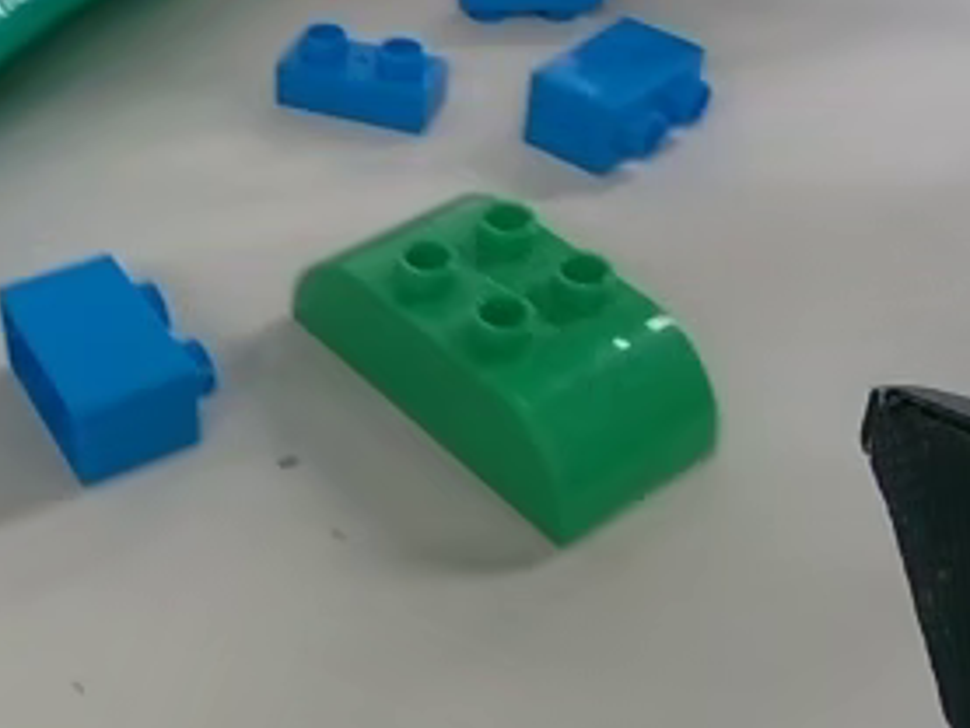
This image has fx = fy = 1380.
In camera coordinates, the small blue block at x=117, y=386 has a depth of 19 centimetres.
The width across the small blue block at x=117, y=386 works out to 2 centimetres.
